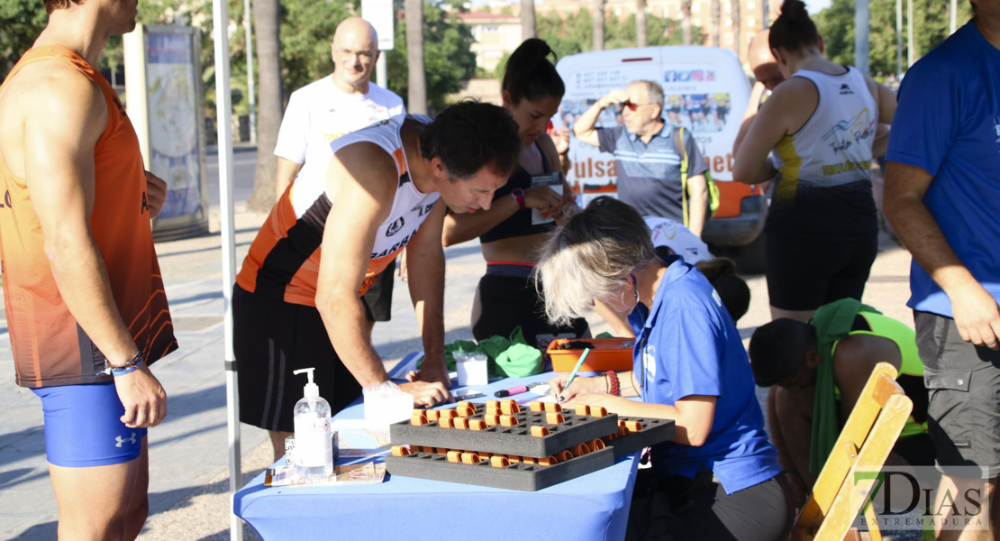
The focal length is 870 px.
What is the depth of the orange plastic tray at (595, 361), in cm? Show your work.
Edges: (546, 352), (633, 351)
True span ≈ 27.6 cm
Span in the image = sqrt((633 - 546)^2 + (352 - 351)^2) = 87 px
Distance = focal length * true span / span in the image = 870 * 27.6 / 87 = 276.0 cm
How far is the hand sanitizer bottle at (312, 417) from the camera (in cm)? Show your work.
Edges: (312, 367), (312, 480)
True span ≈ 24.0 cm
Span in the image = 480 - 367 = 113 px
Distance = focal length * true span / span in the image = 870 * 24.0 / 113 = 184.8 cm
